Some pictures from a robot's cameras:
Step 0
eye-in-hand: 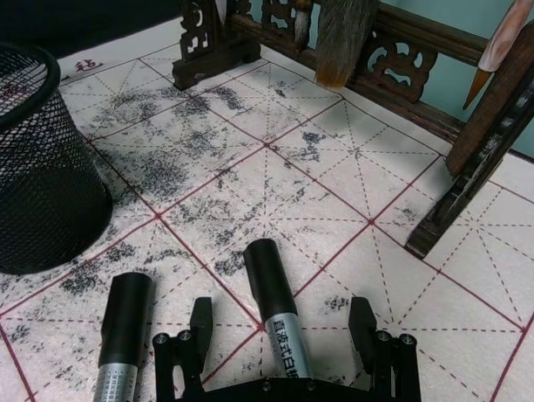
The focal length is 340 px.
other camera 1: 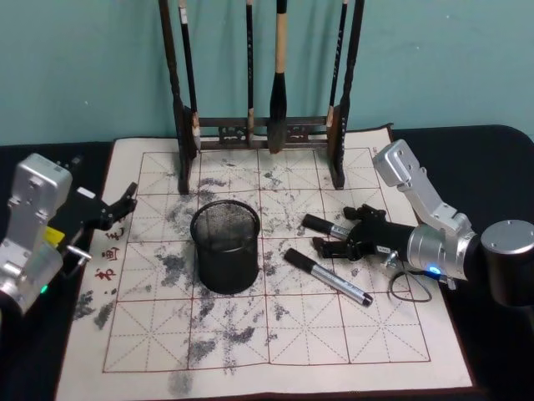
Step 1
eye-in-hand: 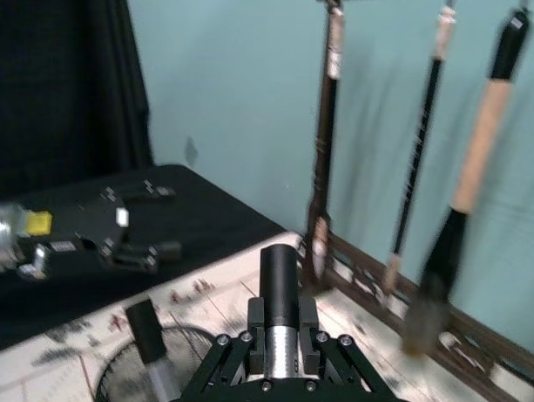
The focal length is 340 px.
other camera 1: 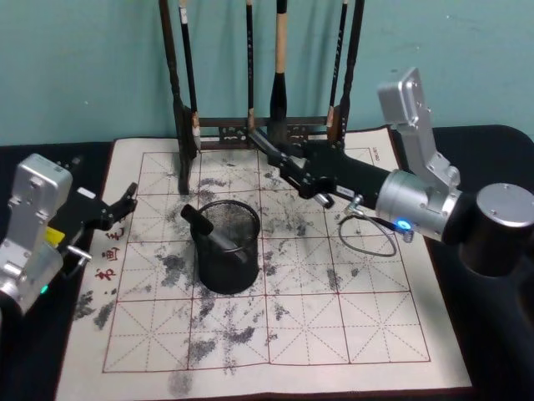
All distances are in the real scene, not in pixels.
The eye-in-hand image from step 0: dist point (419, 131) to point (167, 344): 10.1 inches.
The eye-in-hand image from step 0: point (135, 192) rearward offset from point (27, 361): 2.9 inches.
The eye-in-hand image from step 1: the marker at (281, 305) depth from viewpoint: 6.3 inches.
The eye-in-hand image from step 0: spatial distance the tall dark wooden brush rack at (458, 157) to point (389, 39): 3.2 inches.
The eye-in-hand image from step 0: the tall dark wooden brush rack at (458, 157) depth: 7.9 inches.
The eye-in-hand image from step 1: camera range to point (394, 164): 16.1 inches.
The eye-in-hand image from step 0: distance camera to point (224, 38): 12.7 inches.
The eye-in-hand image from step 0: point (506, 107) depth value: 6.5 inches.
